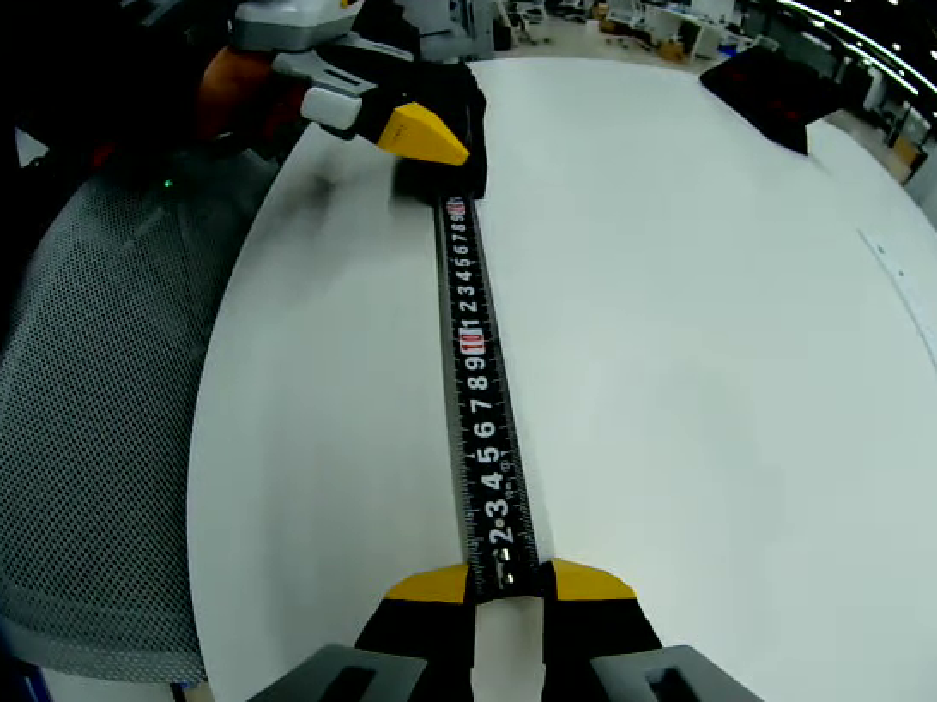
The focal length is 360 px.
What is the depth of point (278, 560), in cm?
12.1
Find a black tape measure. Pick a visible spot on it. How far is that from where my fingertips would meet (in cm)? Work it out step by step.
Where the fingertips would meet: at (520, 547), depth ≈ 12.5 cm
Black tape measure: at (503, 563), depth ≈ 10.4 cm
Forward = object depth − fingertip depth = 10.4 − 12.5 = -2.1 cm
Right of the fingertips ≈ -0.6 cm
Down from the fingertips ≈ -0.5 cm
Straight-line distance = √(forward² + right² + down²) = √((-2.1)² + (-0.6)² + (-0.5)²) = 2.2 cm
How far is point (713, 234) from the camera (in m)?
0.184
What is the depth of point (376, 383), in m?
0.153
